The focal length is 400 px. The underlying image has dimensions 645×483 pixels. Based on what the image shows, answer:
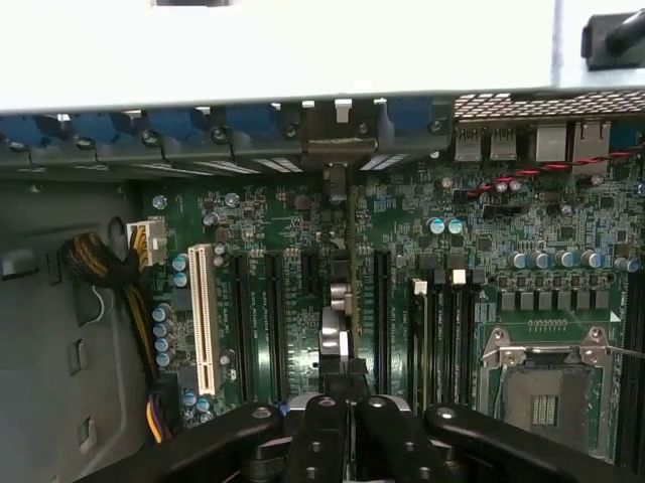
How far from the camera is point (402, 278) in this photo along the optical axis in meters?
0.230

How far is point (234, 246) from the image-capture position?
0.758ft

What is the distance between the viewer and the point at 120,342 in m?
0.217

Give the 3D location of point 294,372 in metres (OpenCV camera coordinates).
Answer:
(-0.016, 0.077, 0.240)

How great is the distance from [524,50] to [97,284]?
0.174 metres

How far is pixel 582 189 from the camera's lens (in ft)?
0.721

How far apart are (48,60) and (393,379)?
0.221 meters

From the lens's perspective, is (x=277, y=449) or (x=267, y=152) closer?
(x=277, y=449)

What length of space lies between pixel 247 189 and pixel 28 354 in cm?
12.8

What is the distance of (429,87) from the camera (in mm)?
72

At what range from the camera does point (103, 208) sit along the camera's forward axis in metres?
0.203

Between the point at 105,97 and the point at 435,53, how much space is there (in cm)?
6.2

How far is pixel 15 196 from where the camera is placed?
0.147 metres

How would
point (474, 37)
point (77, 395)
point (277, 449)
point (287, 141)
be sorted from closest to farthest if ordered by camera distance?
point (474, 37)
point (277, 449)
point (287, 141)
point (77, 395)

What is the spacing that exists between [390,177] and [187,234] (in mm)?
122

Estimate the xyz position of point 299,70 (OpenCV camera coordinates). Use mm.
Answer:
(-4, -32, 72)

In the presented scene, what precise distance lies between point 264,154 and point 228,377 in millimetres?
168

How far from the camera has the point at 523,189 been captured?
22.1cm

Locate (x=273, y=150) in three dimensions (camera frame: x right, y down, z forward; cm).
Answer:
(-1.4, -2.8, 11.7)

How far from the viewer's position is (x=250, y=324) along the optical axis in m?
0.237

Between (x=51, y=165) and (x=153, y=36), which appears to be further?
(x=51, y=165)

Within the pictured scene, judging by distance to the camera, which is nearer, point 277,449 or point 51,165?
point 277,449

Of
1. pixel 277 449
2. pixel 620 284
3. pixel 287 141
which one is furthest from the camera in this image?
pixel 620 284
